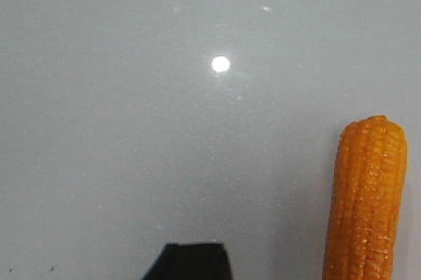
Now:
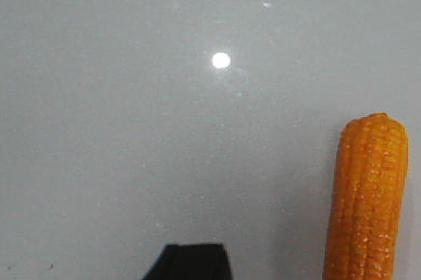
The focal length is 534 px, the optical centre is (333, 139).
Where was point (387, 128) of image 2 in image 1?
[386, 130]
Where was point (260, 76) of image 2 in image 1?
[260, 79]
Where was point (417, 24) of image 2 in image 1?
[415, 27]
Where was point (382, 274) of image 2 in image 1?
[381, 275]
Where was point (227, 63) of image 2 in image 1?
[227, 67]
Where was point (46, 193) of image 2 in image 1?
[47, 195]
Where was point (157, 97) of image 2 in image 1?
[157, 100]
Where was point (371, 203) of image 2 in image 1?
[370, 205]
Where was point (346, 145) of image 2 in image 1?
[345, 148]
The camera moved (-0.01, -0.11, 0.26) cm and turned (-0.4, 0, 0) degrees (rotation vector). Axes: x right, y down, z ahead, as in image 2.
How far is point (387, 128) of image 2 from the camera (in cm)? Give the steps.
Match in image 1: (386, 130)
Lens distortion: small
With the camera's turn undone = (386, 130) rotated by (0.4, 0, 0) degrees = (386, 126)
Shift in y = 126 − 128 = -2 px, too small to triangulate
Depth by eye ≈ 31.9 cm
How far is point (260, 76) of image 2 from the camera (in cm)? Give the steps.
Match in image 1: (260, 79)
Lens distortion: small
With the camera's turn undone = (260, 79) rotated by (0.4, 0, 0) degrees = (260, 75)
Shift in y = 75 − 76 = -1 px, too small to triangulate
Depth by eye ≈ 37.6 cm
